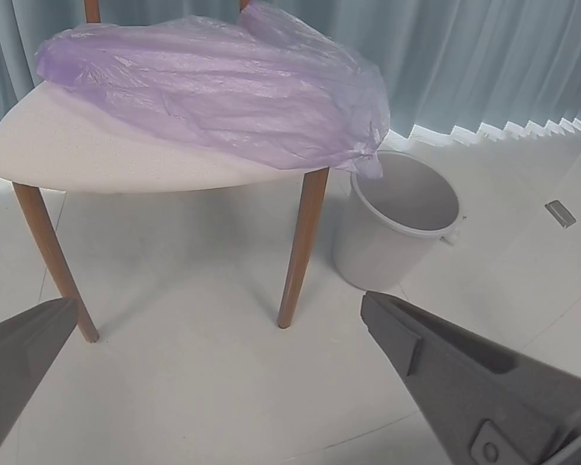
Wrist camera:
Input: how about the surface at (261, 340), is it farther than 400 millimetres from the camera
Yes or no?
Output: Yes.
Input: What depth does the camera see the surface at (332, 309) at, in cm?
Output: 67.7 centimetres.
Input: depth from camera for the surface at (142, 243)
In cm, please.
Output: 69.1 centimetres.
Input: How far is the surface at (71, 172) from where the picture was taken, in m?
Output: 0.220 metres.
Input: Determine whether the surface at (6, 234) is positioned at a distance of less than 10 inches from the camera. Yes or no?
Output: No.
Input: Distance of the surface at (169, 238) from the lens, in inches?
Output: 28.2 inches.
